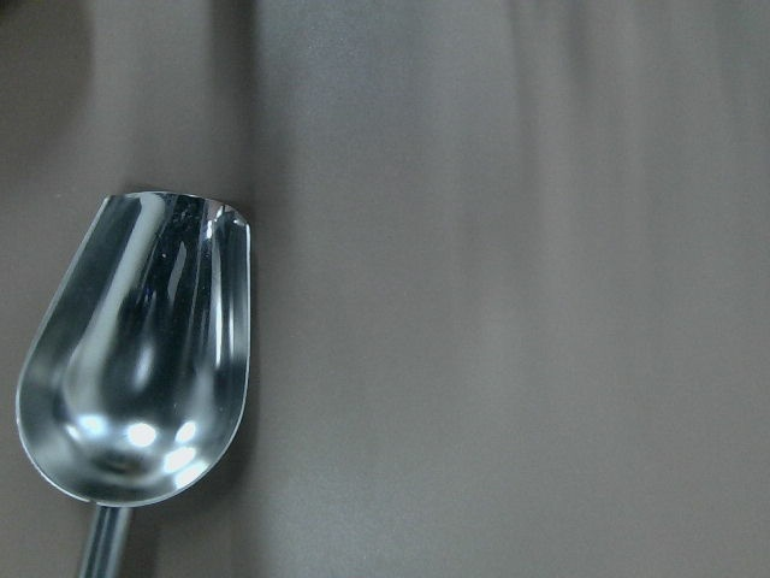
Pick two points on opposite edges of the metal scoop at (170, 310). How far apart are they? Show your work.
Actual span ~ 14.8 cm
Endpoints: (81, 499), (221, 203)
Span in pixels = sqrt((221 - 81)**2 + (499 - 203)**2) = 327 px
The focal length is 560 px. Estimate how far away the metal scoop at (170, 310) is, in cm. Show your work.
Depth = focal length * actual span / span in pixels = 560 * 14.8 / 327 = 25.3 cm
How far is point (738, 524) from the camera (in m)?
0.318
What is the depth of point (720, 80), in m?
0.320
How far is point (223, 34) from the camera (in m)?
0.292
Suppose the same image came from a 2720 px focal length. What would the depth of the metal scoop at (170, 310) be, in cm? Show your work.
Depth = focal length * actual span / span in pixels = 2720 * 14.8 / 327 = 123.1 cm
